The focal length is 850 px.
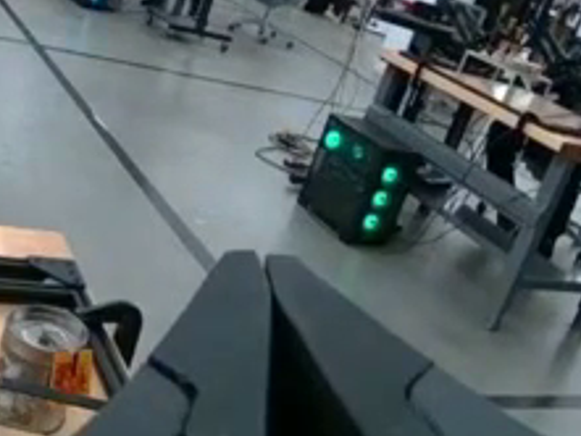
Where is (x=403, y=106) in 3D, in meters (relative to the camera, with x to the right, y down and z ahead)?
(0.529, -0.542, 4.164)

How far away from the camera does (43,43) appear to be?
5342mm

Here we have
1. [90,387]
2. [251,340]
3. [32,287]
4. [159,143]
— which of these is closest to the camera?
[251,340]

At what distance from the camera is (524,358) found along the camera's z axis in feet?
11.761

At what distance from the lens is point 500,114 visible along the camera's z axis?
340.9cm

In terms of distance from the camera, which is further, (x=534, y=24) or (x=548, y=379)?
(x=534, y=24)

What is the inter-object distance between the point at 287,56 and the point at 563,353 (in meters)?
3.219

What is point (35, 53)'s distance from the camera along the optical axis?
5088 mm

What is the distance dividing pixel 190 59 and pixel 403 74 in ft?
8.013

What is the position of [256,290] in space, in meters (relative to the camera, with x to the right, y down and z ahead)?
(-0.004, 0.008, 0.093)

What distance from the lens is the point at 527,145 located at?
12.006 ft

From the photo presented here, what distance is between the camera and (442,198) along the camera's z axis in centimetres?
418.1

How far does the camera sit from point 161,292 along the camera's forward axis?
299.8cm

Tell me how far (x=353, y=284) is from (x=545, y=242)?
2.711ft

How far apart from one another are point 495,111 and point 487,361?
96.0 centimetres

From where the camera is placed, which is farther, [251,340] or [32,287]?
[32,287]

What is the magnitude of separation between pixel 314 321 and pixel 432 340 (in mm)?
3410

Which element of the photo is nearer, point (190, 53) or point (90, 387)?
point (90, 387)

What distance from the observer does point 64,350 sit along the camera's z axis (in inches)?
29.03

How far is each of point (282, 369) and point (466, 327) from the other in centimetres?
368.1

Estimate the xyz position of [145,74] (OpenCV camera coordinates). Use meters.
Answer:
(-0.957, -0.945, 5.519)

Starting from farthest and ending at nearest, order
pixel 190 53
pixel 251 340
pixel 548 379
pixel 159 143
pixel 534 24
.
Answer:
1. pixel 190 53
2. pixel 159 143
3. pixel 534 24
4. pixel 548 379
5. pixel 251 340

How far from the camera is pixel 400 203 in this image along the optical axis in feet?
13.539
